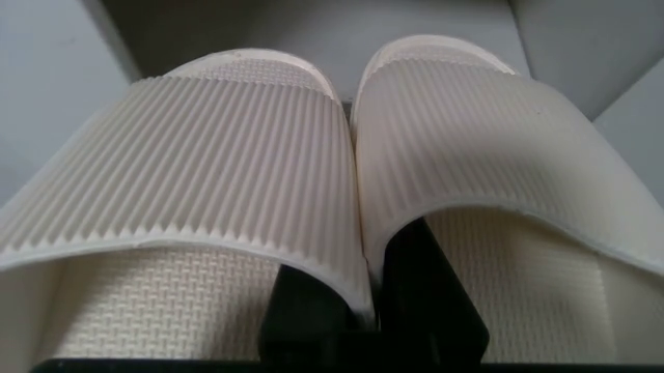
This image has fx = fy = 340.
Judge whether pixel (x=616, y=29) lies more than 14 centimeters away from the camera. Yes.
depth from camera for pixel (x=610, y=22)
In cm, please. About 17.5 centimeters.
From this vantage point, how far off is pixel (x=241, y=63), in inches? About 6.3 inches.
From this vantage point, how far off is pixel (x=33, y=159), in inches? About 10.0 inches.
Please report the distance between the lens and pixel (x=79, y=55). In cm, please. About 16.9 centimeters.
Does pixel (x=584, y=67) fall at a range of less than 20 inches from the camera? Yes.
